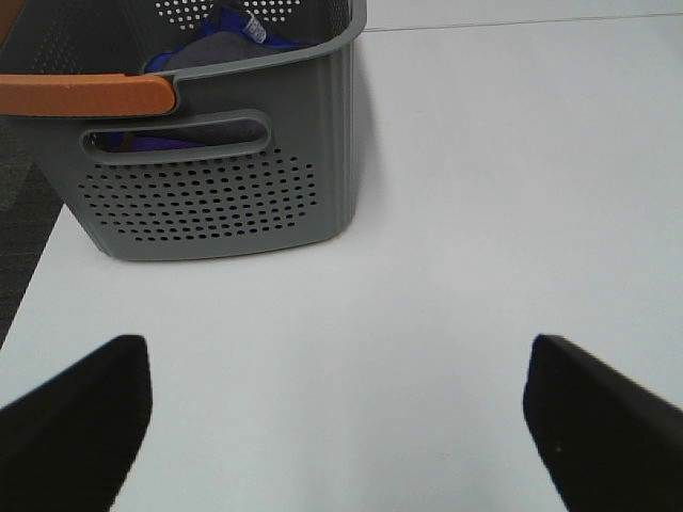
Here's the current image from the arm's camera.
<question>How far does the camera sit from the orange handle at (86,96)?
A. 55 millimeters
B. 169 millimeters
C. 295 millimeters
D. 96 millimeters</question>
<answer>C. 295 millimeters</answer>
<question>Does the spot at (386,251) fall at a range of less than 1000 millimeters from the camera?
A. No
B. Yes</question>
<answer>B. Yes</answer>
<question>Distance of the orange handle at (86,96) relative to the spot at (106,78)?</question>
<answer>15 millimeters</answer>
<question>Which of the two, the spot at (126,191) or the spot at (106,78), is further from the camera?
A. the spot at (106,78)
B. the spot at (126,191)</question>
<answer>B. the spot at (126,191)</answer>
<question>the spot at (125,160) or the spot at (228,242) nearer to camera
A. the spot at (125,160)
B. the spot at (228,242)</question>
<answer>A. the spot at (125,160)</answer>
